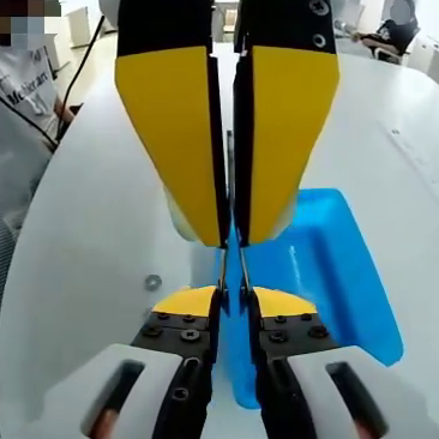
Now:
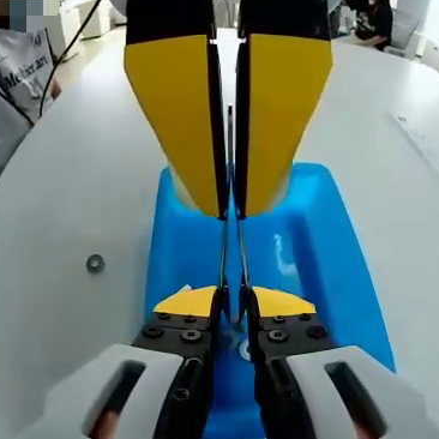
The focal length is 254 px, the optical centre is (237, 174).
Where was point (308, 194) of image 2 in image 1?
[325, 213]
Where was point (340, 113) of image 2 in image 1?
[341, 131]
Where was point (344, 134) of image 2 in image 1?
[347, 152]
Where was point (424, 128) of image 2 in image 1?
[416, 139]
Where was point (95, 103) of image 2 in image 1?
[115, 128]
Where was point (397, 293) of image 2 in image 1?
[398, 286]
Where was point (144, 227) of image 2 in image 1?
[191, 248]
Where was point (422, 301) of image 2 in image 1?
[418, 292]
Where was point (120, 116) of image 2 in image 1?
hidden
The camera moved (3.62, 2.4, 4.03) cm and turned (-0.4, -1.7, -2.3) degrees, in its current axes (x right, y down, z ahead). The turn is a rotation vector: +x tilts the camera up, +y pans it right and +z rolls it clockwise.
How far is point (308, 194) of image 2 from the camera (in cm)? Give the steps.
In image 1: (325, 213)
Lens distortion: too large to triangulate
Depth by eye ≈ 19.5 cm
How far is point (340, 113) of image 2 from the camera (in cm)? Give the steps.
In image 1: (341, 131)
Lens distortion: too large to triangulate
Depth by eye ≈ 35.1 cm
